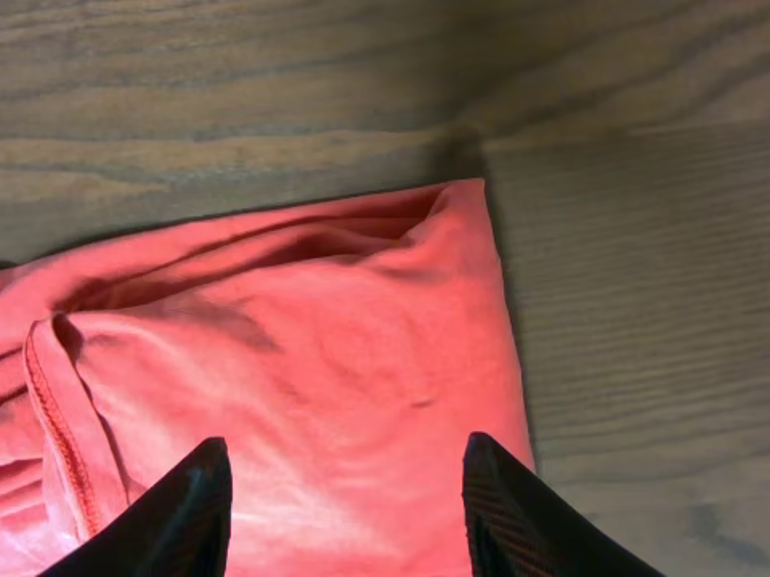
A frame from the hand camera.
The red cloth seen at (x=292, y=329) lies roughly 5.6 in from the fingertips.
